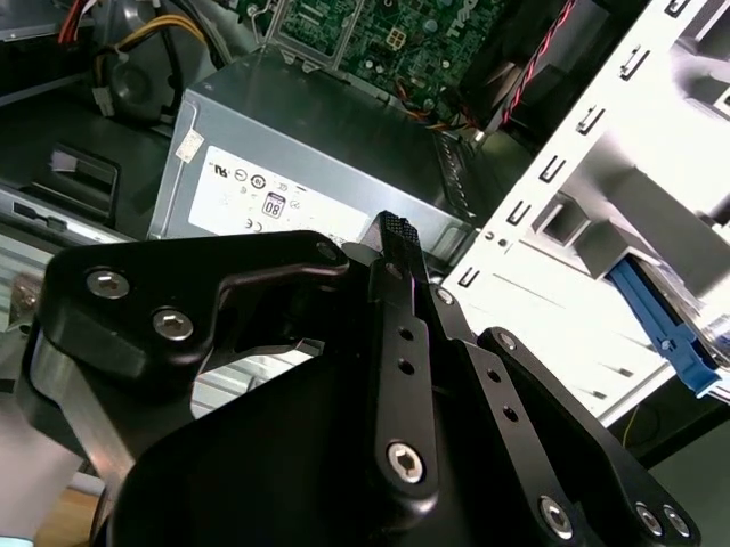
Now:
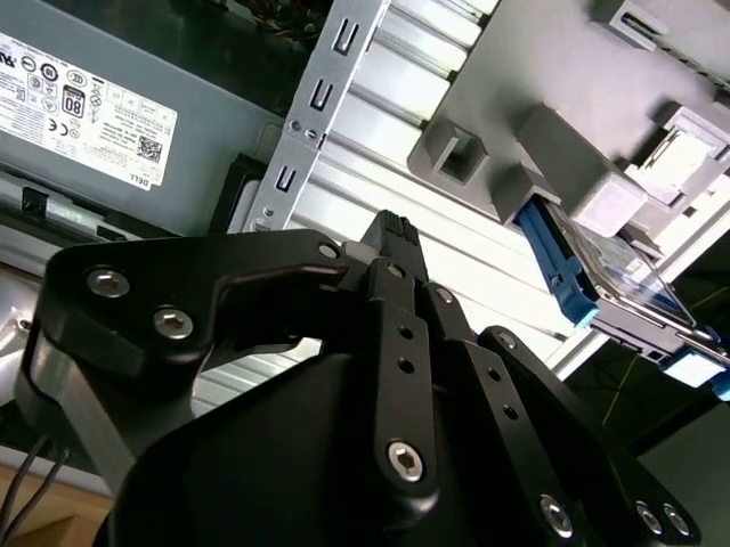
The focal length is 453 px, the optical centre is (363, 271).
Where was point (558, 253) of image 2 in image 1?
[664, 317]
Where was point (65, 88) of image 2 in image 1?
[269, 194]
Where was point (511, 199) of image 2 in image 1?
[603, 256]
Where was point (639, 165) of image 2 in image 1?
[723, 224]
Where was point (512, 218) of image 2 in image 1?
[604, 274]
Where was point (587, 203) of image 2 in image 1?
[718, 287]
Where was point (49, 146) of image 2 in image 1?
hidden
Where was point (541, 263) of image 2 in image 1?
[644, 323]
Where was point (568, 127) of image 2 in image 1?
[673, 200]
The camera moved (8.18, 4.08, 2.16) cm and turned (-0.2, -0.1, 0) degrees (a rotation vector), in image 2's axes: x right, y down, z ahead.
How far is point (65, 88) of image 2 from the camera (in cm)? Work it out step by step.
Match in image 1: (269, 194)
Lens distortion: small
Without the rotation = (269, 194) rotated by (0.2, 0.1, 0) degrees = (270, 192)
Disparity in x = 270 - 65 = 205 px
Pixels from centre = 270 - 363 = -93 px
Depth = (focal length * move right - pixels from centre * move ahead) / disparity = (453 * 8.18 - (-93) * 2.16) / 205 = (3705.54 - (-200.88)) / 205 = 3906.42 / 205 = 19.1 cm
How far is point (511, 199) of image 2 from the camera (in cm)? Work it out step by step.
Match in image 1: (603, 256)
Lens distortion: small
Without the rotation = (603, 256) rotated by (0.2, 0.1, 0) degrees = (604, 254)
Disparity in x = 604 - 511 = 93 px
Pixels from centre = 604 - 363 = 241 px
Depth = (focal length * move right - pixels from centre * move ahead) / disparity = (453 * 8.18 - 241 * 2.16) / 93 = (3705.54 - 520.56) / 93 = 3184.98 / 93 = 34.2 cm
